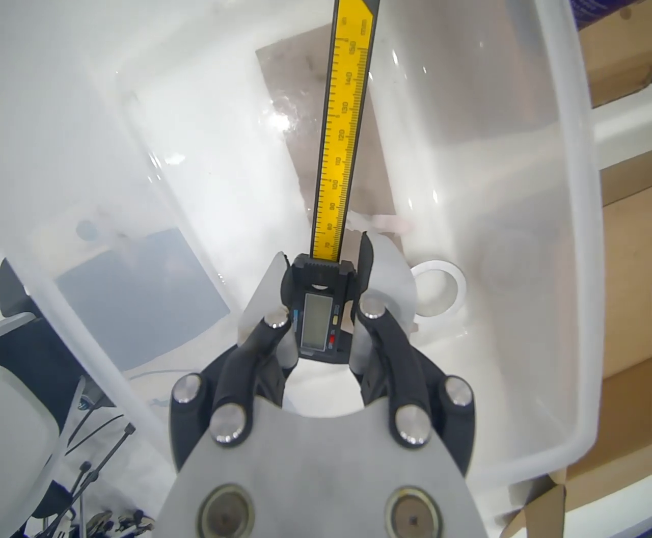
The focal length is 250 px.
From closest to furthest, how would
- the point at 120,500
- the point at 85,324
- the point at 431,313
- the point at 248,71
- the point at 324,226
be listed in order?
the point at 324,226, the point at 248,71, the point at 431,313, the point at 85,324, the point at 120,500

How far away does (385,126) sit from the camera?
148mm

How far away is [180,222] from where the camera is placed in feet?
0.558

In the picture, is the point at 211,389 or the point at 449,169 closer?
the point at 211,389

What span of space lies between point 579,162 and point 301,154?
0.614ft

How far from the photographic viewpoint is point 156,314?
195 millimetres

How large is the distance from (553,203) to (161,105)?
26.8cm

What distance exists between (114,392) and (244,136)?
0.884 ft

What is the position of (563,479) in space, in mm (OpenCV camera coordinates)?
(179, 166, 161)

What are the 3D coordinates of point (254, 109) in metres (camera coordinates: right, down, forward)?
(-0.043, -0.092, 0.147)

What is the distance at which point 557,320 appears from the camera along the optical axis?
0.604ft

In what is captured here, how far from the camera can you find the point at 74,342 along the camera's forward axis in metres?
0.208

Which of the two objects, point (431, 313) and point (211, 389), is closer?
point (211, 389)

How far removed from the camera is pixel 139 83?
0.464 ft

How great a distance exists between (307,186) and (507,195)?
0.135m

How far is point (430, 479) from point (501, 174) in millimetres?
177

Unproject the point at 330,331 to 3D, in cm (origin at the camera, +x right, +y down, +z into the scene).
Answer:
(0.3, 3.6, 12.2)

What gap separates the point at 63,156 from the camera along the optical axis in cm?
15.6

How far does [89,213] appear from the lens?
169mm

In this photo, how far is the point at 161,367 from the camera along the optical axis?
21.3 cm

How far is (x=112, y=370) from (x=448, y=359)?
0.305 metres

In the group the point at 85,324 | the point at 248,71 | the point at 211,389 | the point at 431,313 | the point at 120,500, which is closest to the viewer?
the point at 211,389

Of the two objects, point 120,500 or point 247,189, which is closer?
point 247,189
